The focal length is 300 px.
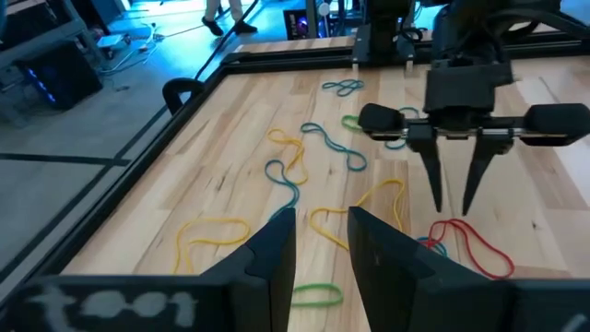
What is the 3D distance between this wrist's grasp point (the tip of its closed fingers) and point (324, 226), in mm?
243

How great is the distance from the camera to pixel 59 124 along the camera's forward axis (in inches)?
106.43

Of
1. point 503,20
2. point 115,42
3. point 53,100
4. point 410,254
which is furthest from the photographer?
point 115,42

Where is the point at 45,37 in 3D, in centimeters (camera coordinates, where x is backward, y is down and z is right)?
(-292.6, -130.5, -248.9)

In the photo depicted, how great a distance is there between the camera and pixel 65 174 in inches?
81.99

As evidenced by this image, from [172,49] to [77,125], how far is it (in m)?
1.668

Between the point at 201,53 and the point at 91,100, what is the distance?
1255 millimetres

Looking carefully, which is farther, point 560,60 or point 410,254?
point 560,60

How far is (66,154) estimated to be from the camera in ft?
7.506

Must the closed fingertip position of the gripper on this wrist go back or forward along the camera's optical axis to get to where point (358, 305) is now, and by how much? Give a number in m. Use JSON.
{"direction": "forward", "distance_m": 0.165}

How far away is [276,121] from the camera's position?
531 mm

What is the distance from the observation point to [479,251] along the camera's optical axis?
293mm

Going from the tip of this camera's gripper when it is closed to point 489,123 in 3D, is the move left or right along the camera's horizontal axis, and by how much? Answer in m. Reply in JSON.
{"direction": "right", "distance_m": 0.164}

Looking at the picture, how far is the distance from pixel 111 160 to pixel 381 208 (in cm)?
228.7

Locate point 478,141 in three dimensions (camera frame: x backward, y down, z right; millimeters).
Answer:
(-270, -25, 165)

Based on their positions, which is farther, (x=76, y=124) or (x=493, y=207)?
(x=76, y=124)

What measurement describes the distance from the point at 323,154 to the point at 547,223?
271 millimetres

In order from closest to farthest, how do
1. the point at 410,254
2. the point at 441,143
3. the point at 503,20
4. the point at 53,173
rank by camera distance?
the point at 410,254 → the point at 503,20 → the point at 441,143 → the point at 53,173

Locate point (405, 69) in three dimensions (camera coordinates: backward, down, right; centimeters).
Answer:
(-59.7, -20.0, 21.7)

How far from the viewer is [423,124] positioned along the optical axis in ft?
0.959

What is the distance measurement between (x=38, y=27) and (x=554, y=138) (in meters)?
4.048

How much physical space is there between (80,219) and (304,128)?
34.6cm

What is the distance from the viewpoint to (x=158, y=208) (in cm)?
41.2

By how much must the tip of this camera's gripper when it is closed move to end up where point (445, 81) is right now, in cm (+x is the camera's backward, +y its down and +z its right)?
(-14.0, -9.3, 11.5)

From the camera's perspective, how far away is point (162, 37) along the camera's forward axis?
409.9 centimetres

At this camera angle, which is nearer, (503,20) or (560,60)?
(503,20)

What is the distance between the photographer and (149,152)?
0.496 metres
